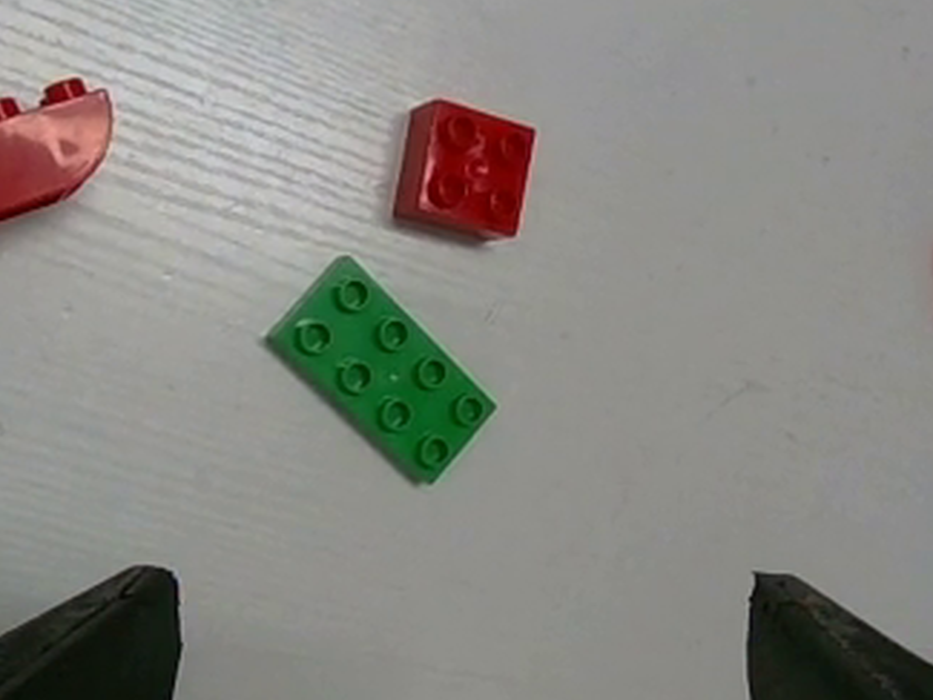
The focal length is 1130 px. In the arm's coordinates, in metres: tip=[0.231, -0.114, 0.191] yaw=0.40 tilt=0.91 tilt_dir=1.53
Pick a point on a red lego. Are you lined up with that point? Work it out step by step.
Red lego: pixel (18, 159)
Going straight down, the gripper lands at: (167, 481)
Error right in the image ≈ -0.038 m
Error up in the image ≈ 0.078 m
Image right, in the arm's axes = (cos(yaw), sin(yaw)) = (cos(0.40), sin(0.40)) = (0.921, 0.389)
Image up, in the arm's axes = (-sin(yaw), cos(yaw)) = (-0.389, 0.921)
Move = error right · image right + error up · image up = -0.038 · (0.921, 0.389) + 0.078 · (-0.389, 0.921) = (-0.065, 0.057) m
New position = tip + move = (0.231, -0.114) + (-0.065, 0.057) = (0.166, -0.057) m
Distance to move = √((-0.065)² + 0.057²) = 0.086 m
Lined up (within 0.02 m)? 0.086 ≥ 0.02, so no
